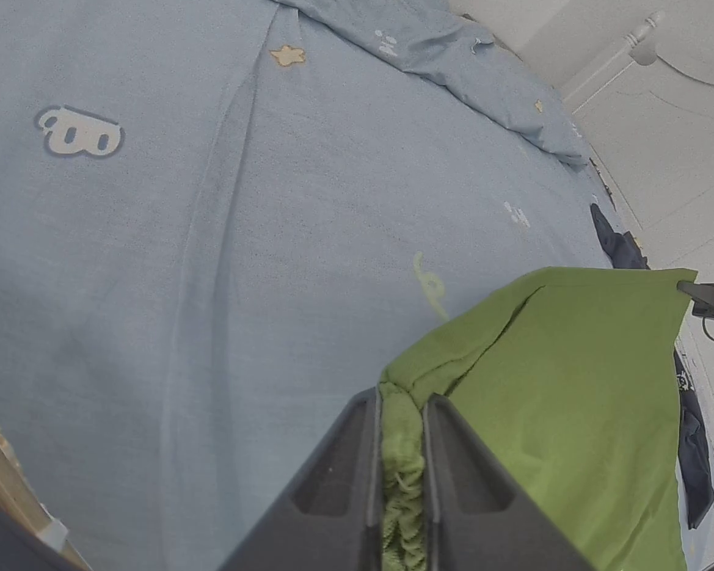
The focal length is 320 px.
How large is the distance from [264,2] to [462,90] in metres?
0.308

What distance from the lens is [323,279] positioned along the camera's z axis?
0.571ft

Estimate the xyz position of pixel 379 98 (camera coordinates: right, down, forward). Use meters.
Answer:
(0.020, -0.191, 0.288)

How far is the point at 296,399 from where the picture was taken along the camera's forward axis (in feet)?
0.465

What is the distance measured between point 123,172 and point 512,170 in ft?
1.462

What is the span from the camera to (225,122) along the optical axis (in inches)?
6.91

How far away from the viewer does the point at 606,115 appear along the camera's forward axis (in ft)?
2.626

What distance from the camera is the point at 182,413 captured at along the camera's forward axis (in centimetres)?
11.6

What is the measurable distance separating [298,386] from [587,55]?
1.571 m

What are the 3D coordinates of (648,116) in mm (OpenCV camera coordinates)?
(943, -516, 667)

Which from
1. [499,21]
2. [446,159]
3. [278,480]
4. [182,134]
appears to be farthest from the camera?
[499,21]

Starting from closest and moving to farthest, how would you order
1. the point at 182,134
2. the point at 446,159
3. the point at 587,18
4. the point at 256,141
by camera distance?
1. the point at 182,134
2. the point at 256,141
3. the point at 446,159
4. the point at 587,18

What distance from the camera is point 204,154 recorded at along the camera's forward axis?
0.533 ft

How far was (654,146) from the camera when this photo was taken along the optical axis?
0.665 meters

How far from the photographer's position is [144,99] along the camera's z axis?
0.499ft

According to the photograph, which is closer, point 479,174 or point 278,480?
point 278,480

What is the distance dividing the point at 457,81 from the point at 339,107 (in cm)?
27.0

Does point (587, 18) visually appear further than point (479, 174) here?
Yes

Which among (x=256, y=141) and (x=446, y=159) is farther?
(x=446, y=159)

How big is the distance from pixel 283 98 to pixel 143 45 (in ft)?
0.371

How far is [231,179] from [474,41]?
1.753ft

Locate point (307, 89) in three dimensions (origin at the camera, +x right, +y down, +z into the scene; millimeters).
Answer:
(-46, -161, 233)

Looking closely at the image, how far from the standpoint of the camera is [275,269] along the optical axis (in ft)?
0.530
